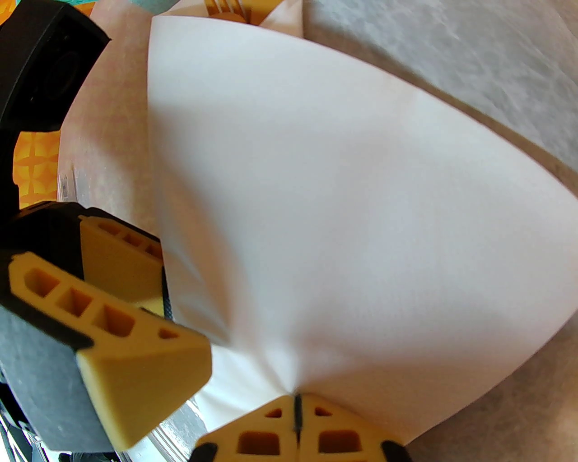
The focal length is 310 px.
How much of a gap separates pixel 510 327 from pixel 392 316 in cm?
2.7

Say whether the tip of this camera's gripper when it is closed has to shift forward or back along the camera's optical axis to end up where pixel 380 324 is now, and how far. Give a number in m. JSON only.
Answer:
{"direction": "back", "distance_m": 0.025}

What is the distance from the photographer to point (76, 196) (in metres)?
0.25

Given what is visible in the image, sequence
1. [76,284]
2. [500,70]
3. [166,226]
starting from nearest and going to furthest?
[500,70] → [76,284] → [166,226]

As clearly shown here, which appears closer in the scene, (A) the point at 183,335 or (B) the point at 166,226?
(A) the point at 183,335

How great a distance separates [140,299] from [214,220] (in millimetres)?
50

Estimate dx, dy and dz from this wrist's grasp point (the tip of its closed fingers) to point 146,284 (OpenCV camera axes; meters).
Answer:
(-0.056, -0.035, 0.012)

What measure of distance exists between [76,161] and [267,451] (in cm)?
31.0

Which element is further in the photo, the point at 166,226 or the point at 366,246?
the point at 166,226

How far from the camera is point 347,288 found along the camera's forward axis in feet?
0.22

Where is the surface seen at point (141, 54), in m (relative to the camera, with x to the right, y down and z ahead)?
(-0.084, -0.108, 0.125)

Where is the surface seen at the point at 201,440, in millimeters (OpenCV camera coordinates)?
(-22, 47, 61)

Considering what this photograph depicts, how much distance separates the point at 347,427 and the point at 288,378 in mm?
24

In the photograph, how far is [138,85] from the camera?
12.8cm

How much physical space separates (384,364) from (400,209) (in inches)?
1.44

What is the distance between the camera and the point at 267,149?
0.227ft

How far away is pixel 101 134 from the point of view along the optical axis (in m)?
0.17

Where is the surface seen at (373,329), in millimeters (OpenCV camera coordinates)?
(19, 19, 66)

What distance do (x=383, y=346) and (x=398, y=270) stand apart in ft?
0.06

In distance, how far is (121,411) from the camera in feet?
0.17

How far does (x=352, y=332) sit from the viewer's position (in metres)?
0.07

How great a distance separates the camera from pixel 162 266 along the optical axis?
10.0 cm

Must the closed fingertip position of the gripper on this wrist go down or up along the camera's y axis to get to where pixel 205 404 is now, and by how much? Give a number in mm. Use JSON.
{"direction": "down", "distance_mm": 23}

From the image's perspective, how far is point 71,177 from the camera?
10.40 inches

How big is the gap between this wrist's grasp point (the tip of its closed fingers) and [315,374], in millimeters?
18

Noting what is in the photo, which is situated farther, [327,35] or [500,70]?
[327,35]

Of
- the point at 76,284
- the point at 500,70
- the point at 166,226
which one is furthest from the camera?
the point at 166,226
